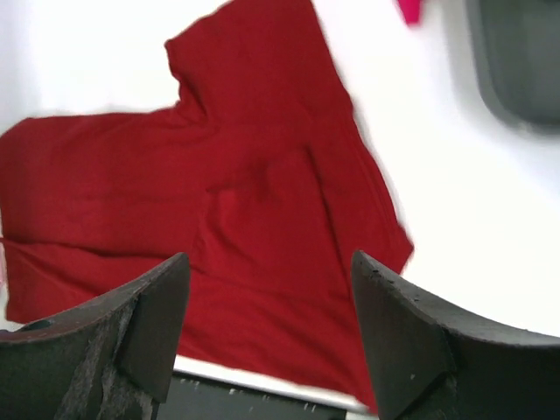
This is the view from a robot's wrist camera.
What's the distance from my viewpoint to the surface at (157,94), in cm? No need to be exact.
44 cm
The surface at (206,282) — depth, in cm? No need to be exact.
44 cm
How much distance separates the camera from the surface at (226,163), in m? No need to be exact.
0.41 m
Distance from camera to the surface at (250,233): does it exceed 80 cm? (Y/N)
N
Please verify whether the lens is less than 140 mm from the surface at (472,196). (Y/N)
N
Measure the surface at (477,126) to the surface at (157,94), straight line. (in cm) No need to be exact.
37 cm
